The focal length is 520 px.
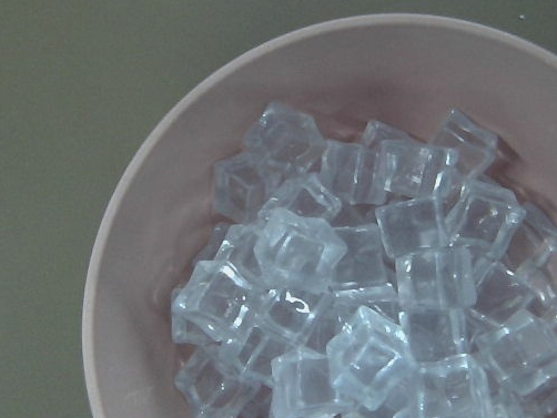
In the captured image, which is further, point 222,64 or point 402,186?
point 222,64

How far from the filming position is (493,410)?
0.174 meters

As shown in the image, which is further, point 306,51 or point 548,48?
point 548,48

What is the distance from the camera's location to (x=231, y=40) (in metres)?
0.272

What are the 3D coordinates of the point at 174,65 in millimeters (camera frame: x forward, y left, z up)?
(273, 54, 75)

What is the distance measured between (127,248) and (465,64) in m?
0.135

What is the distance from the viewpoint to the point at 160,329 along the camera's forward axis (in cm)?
20.7

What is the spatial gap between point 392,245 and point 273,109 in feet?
0.230

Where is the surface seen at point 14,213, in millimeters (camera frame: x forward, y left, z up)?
(272, 135, -2)

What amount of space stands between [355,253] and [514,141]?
0.080 metres

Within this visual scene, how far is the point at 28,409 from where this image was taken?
26.3cm

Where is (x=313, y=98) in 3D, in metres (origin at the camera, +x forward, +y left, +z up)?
(0.206, -0.014, 0.044)

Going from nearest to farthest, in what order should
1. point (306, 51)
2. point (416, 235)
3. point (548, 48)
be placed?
point (306, 51)
point (416, 235)
point (548, 48)

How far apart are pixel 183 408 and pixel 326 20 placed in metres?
0.199

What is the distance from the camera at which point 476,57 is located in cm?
17.4

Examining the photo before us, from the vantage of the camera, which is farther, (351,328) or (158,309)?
(158,309)

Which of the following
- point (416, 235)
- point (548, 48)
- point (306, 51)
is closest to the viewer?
point (306, 51)

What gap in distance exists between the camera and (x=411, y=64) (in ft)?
0.614

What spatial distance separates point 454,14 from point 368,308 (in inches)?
6.65

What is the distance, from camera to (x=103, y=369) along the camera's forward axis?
169 mm

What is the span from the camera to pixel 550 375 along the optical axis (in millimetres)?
182

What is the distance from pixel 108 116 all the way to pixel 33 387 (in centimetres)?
14.2

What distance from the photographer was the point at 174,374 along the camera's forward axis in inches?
8.20
